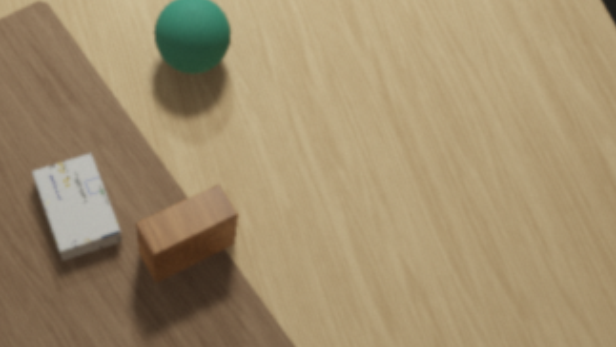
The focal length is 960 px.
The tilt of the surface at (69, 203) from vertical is 90 degrees.
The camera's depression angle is 61 degrees.
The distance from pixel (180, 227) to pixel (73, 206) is 4.0 in.
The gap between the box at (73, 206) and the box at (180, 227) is 0.7 in.
